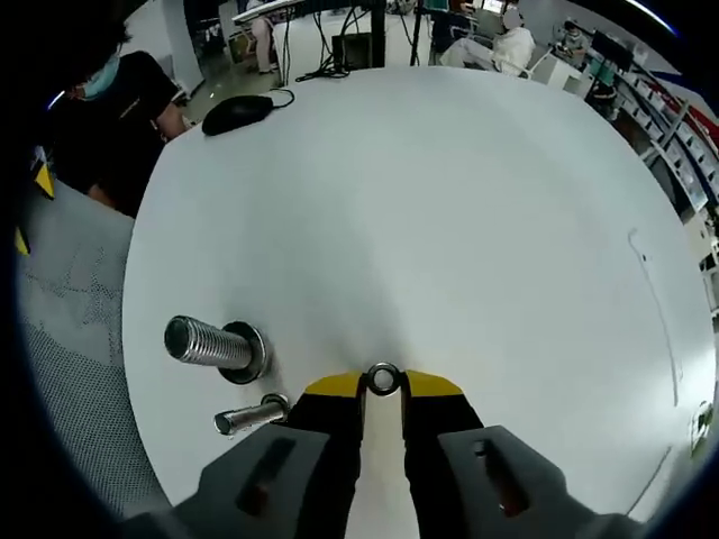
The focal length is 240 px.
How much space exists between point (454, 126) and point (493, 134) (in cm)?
5.2

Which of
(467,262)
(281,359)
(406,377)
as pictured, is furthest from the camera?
(467,262)

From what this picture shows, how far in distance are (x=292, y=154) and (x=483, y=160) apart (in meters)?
0.191

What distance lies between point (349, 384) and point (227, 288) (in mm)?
118

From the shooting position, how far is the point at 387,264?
155 millimetres

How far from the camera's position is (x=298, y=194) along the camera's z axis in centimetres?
18.2

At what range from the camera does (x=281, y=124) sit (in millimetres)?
235

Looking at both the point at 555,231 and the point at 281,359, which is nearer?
the point at 281,359

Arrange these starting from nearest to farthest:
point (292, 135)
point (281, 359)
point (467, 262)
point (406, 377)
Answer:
point (406, 377), point (281, 359), point (467, 262), point (292, 135)

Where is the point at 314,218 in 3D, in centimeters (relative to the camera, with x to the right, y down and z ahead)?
(-4.4, -3.8, 17.1)

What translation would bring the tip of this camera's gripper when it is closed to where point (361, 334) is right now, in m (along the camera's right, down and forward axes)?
(-0.018, -0.017, 0.009)

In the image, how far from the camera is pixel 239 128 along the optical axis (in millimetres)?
241

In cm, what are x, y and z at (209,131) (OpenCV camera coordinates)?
(-23.2, -19.5, 23.4)

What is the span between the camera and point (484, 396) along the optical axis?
0.388 ft

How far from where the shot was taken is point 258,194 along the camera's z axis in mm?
184

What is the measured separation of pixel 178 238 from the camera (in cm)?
16.8

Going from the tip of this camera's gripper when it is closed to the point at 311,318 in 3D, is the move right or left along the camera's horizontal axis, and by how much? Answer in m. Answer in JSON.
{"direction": "left", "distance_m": 0.049}

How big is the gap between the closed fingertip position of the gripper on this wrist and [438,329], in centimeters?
3.5

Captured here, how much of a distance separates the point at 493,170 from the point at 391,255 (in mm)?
143

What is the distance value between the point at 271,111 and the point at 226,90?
3567mm

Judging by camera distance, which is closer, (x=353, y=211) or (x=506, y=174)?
(x=353, y=211)

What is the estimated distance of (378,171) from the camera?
0.192 meters

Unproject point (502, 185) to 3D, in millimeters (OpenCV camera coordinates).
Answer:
(120, -78, 188)

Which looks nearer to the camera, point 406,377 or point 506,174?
point 406,377

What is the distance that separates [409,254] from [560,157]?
0.276 m

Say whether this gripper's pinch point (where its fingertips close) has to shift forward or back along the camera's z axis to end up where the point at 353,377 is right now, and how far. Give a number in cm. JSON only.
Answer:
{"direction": "back", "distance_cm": 3.3}

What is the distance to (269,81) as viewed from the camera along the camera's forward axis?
84.72 inches
